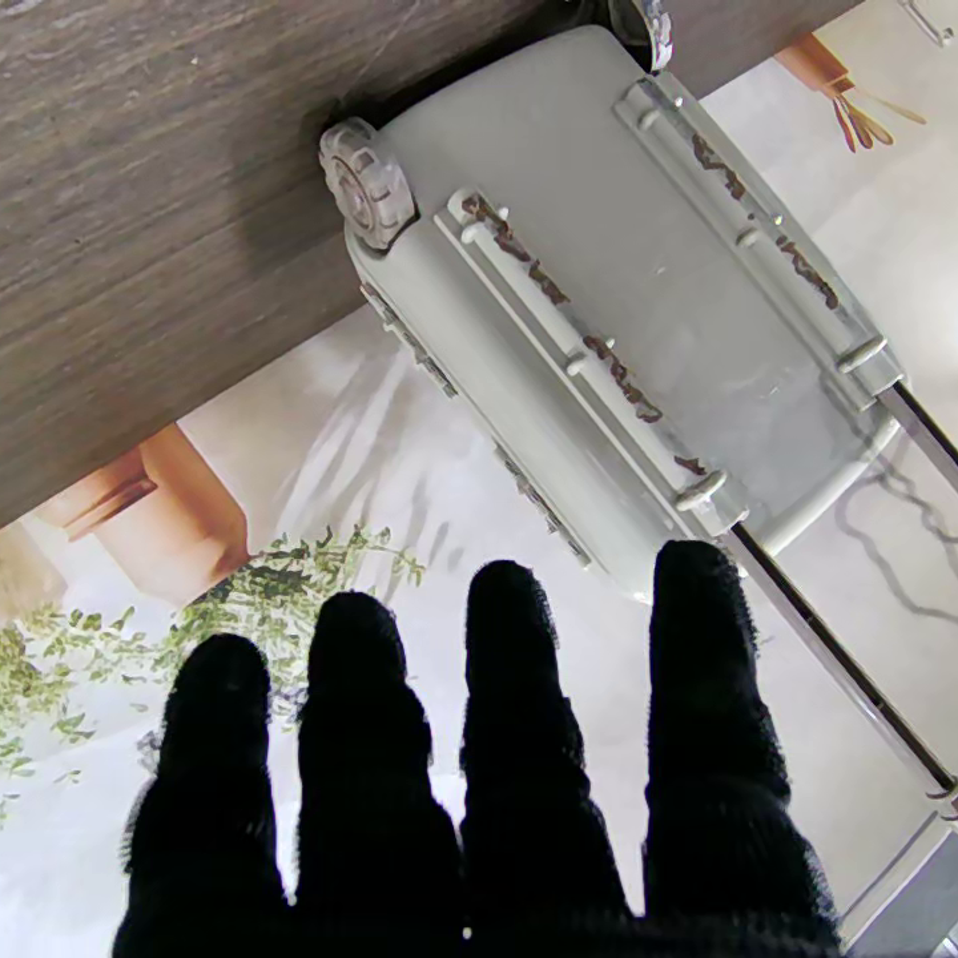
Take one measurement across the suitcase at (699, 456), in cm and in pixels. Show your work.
Actual size ≈ 17.9 cm
Endpoints: (568, 547), (878, 332)
Size in the image = √((878 − 568)² + (547 − 332)²) = 377 px
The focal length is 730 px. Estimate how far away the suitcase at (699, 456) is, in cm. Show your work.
Depth = focal length × actual size / size in the image = 730 × 17.9 / 377 = 34.7 cm
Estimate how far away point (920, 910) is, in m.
0.490
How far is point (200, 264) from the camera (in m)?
0.370
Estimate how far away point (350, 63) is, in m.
0.314
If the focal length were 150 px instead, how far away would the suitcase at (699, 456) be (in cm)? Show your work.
Depth = focal length × actual size / size in the image = 150 × 17.9 / 377 = 7.1 cm
